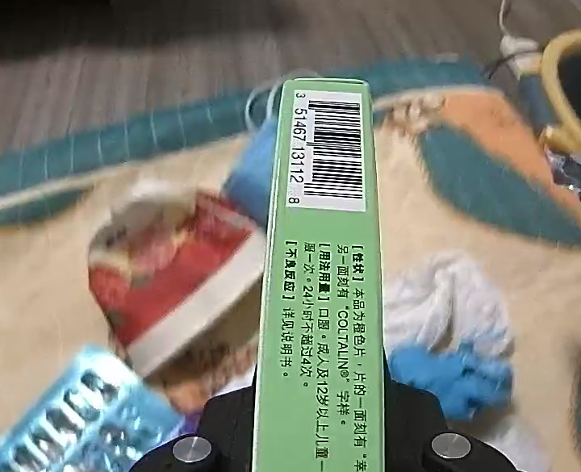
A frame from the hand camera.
Input: From the green medicine box at (323, 344), how far is the blue blister pack at (81, 433)? (Unit: centimeters)
Output: 18.1
Input: Depth of the point at (299, 174) from the viewer? (Unit: centimeters)
Output: 9.4
Input: If I'm looking through this camera, how far away is the blue blister pack at (81, 433)? (Unit: centimeters)
Output: 20.4
Input: closer one? the point at (130, 344) / the green medicine box at (323, 344)
Output: green medicine box at (323, 344)
Input: The point at (367, 369) is how far from the camera? (Unit: centimeters)
Output: 7.5
